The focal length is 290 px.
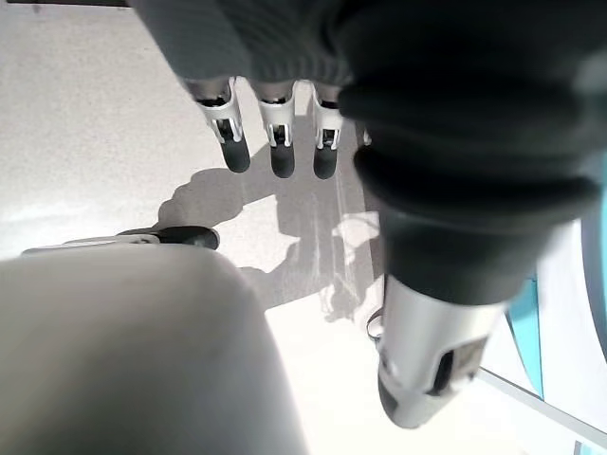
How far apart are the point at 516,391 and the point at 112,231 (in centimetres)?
74.1

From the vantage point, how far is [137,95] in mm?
563

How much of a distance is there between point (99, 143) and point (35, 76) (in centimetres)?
14.1

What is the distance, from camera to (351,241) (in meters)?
0.739

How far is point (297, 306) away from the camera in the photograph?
701mm

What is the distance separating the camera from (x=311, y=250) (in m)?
0.707

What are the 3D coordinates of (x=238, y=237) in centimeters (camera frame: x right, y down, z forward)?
(-13.6, -3.3, 64.9)

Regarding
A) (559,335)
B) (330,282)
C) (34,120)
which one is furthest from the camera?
(330,282)

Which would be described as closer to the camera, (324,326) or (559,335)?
(559,335)

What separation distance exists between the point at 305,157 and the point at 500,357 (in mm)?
541

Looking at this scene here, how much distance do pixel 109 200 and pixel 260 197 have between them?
0.293 meters

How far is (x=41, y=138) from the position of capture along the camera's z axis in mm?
516

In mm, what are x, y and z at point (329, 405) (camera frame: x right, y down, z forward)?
(78, 391, 743)

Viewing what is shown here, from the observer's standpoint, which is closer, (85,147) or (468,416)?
(85,147)

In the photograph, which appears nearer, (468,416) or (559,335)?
(559,335)

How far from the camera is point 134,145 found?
0.568m

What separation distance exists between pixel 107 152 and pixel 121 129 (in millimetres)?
52

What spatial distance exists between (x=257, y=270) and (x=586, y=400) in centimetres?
56.3

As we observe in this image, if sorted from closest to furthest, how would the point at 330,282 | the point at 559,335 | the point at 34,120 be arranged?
1. the point at 559,335
2. the point at 34,120
3. the point at 330,282

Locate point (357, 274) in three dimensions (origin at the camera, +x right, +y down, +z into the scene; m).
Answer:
(0.151, 0.058, 0.750)

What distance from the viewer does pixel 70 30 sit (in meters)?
0.519

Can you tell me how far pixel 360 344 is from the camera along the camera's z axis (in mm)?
764

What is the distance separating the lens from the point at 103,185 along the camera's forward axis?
0.554 meters
